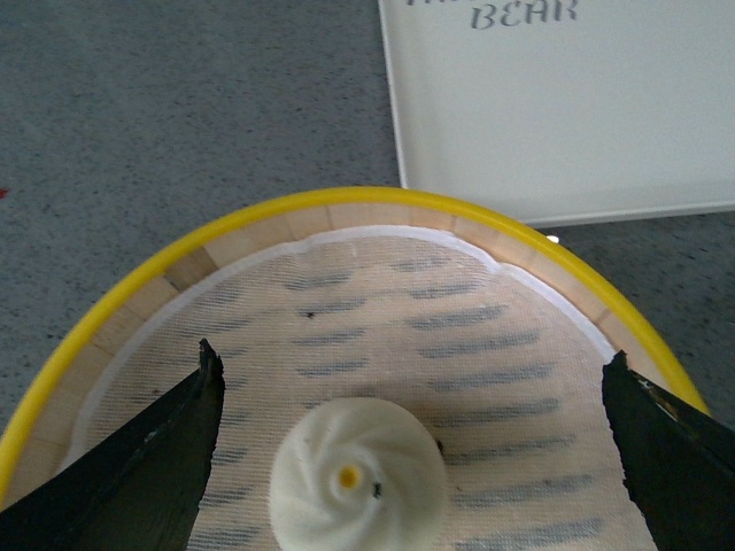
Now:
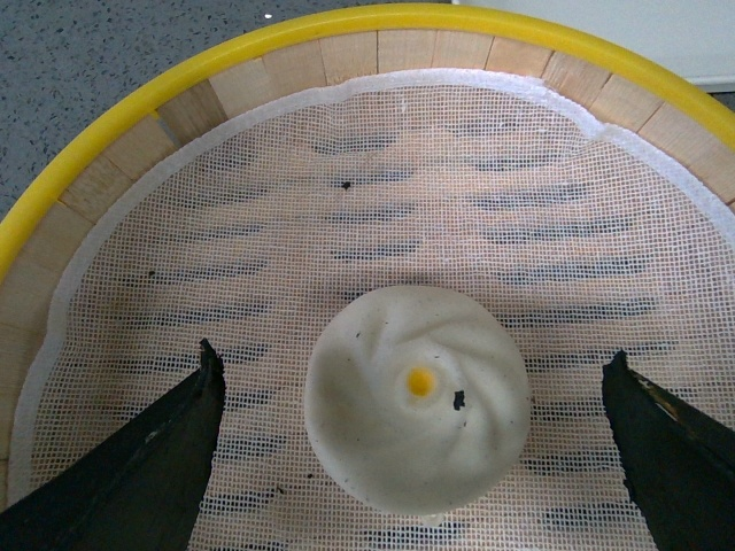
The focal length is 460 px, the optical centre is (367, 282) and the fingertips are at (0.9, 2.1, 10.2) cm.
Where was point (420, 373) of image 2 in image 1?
[349, 470]
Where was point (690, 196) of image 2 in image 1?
[570, 317]
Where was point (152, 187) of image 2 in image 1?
[159, 323]
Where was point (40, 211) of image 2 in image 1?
[75, 352]
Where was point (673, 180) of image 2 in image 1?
[557, 305]
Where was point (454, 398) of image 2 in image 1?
[373, 489]
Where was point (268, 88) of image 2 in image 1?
[248, 246]
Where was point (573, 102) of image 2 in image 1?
[477, 248]
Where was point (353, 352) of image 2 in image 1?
[302, 455]
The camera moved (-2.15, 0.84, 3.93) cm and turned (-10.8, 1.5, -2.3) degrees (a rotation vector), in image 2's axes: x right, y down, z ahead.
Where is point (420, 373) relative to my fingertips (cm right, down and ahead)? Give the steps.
Same point in image 1: (349, 470)
Lens distortion: small
Corrected for the turn = (349, 470) rotated by (10.8, -1.5, 2.3) degrees = (333, 374)
Shift in x = 333 - 420 = -87 px
Pixels from centre = 333 - 367 = -34 px
Depth = (focal length · move right - pixels from centre · move ahead) / shift = (460 · (-2.15) - (-34) · 3.93) / (-87) = (-989 - (-133.62)) / (-87) = -855.38 / (-87) = 9.8 cm
Right of the camera = (x - centre x) · depth / focal length = (420 - 367) · 9.8 / 460 = 1.1 cm
Down from the camera = (y - centre y) · depth / focal length = (373 - 282) · 9.8 / 460 = 1.9 cm
From the fingertips = (right, down, depth) - fingertips = (1.1, 1.9, 9.8) - (0.9, 2.1, 10.2) = (0.2, -0.2, -0.4) cm
Is that point where the fingertips would close? yes
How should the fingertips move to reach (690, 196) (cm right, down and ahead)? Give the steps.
Same point in image 1: (570, 317)
Lens distortion: small
Corrected for the turn = (570, 317) rotated by (10.8, -1.5, 2.3) degrees = (556, 238)
Shift in x = 556 - 690 = -134 px
Pixels from centre = 556 - 367 = 189 px
Depth = (focal length · move right - pixels from centre · move ahead) / shift = (460 · (-2.15) - 189 · 3.93) / (-134) = (-989 - 742.77) / (-134) = -1731.77 / (-134) = 12.9 cm
Right of the camera = (x - centre x) · depth / focal length = (690 - 367) · 12.9 / 460 = 9.1 cm
Down from the camera = (y - centre y) · depth / focal length = (196 - 282) · 12.9 / 460 = -2.4 cm
From the fingertips = (right, down, depth) - fingertips = (9.1, -2.4, 12.9) - (0.9, 2.1, 10.2) = (8.2, -4.5, 2.7) cm
Is that point where the fingertips would close? no
